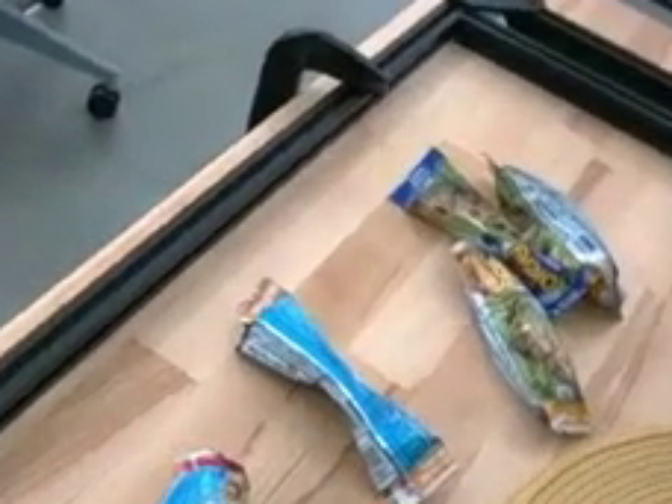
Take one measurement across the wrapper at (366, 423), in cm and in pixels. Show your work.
Physical span ≈ 13.5 cm
Opposite edges: (251, 301), (432, 494)
Span in the image = √((432 - 251)² + (494 - 301)²) = 265 px
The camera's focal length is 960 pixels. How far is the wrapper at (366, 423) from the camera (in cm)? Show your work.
Distance = focal length × physical span / span in the image = 960 × 13.5 / 265 = 48.9 cm
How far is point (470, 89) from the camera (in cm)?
68.1
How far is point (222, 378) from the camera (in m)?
0.479
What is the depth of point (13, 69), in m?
1.912
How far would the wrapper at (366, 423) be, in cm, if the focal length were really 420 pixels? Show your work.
Distance = focal length × physical span / span in the image = 420 × 13.5 / 265 = 21.4 cm
